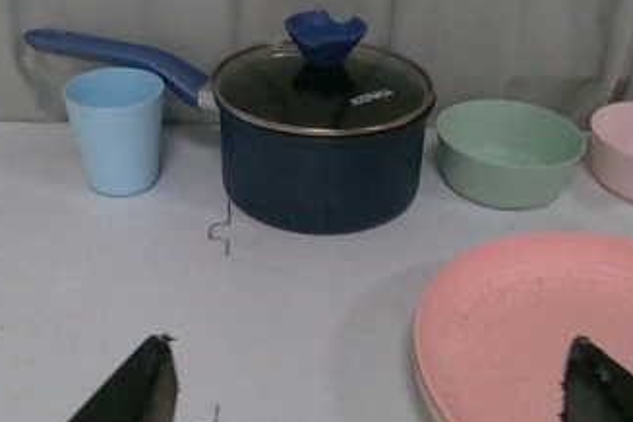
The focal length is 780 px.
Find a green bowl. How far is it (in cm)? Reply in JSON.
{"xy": [486, 167], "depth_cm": 58.6}
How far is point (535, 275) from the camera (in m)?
0.505
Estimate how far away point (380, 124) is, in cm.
53.0
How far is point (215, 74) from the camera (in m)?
0.597
